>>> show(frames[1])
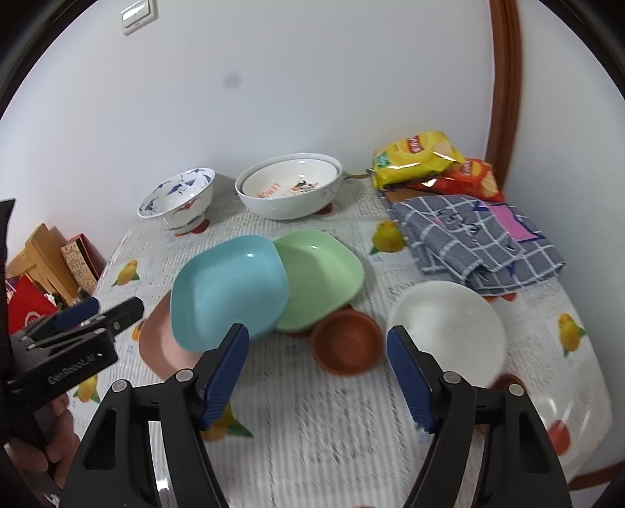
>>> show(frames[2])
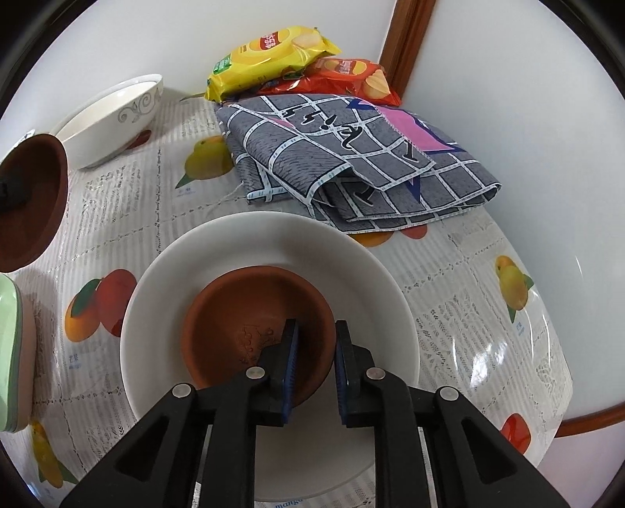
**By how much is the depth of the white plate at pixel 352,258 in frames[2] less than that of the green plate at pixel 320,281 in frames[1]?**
20.4 centimeters

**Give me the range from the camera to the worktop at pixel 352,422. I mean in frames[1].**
19.4 centimeters

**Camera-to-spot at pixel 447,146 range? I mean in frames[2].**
23.4 centimeters

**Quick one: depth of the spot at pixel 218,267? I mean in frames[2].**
10.8 centimeters

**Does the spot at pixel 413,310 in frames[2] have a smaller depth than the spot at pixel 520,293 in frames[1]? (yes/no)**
yes

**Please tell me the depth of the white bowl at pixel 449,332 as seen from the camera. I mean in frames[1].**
22.7 centimeters

